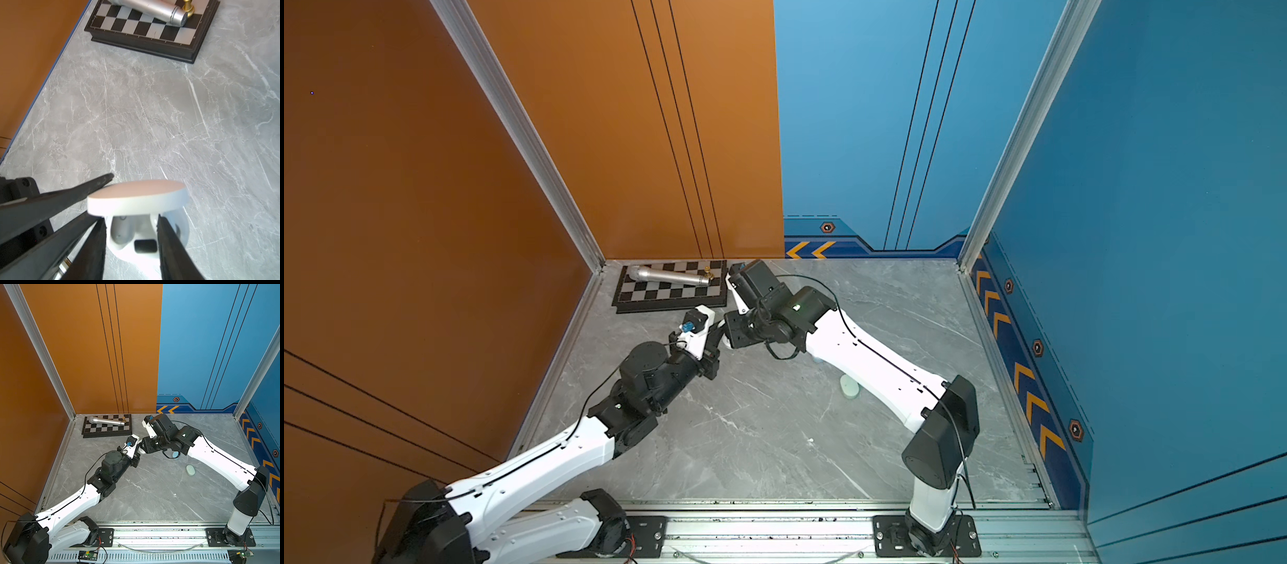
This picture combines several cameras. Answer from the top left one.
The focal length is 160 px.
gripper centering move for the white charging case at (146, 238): Right by 8 mm, down by 13 mm.
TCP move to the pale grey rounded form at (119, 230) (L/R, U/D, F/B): Left by 9 mm, down by 9 mm, forward by 3 mm.
